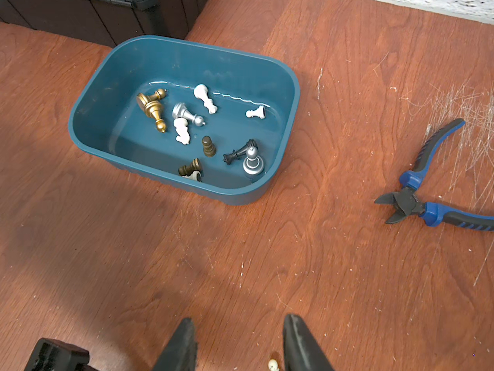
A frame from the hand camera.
Assuming grippers parked at each side edge of the image and the closer one picks things up, will the right gripper pick up the teal storage box @ x=152, y=63?
[A] no
[B] yes
Answer: [A]
If the teal storage box @ x=152, y=63 is the target, which direction of camera turn would correct the aim, left or right?
[A] right
[B] left
Answer: [B]
